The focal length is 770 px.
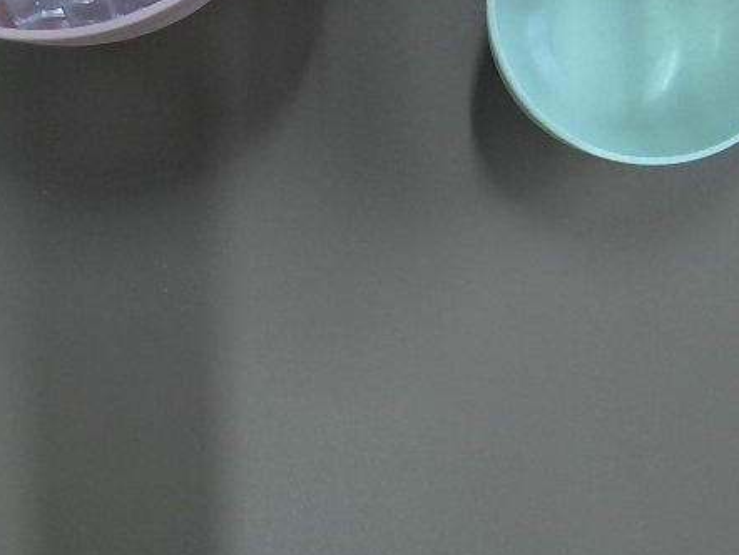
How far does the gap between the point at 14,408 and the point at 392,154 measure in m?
0.216

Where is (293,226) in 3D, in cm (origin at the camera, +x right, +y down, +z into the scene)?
(-3.6, -2.4, 36.4)

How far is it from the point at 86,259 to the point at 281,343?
0.101 metres

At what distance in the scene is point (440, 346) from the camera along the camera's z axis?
0.370 metres

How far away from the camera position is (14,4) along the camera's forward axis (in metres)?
0.305

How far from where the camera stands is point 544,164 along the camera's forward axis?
0.370m

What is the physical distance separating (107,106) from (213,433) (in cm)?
16.3

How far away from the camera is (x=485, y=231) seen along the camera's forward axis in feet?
1.212

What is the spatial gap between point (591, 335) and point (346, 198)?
0.133 metres

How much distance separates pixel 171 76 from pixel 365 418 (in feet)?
0.612

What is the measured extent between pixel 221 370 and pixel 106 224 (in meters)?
0.088

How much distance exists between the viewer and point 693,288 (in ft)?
1.234

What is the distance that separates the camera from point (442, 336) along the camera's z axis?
1.215ft

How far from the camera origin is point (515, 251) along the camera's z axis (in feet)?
1.216

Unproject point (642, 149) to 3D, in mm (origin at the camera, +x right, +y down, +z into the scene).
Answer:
(116, -55, 334)

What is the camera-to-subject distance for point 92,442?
0.363 m

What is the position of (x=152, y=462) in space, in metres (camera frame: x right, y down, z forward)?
(-0.103, 0.088, 0.365)

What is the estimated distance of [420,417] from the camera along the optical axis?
0.371 m
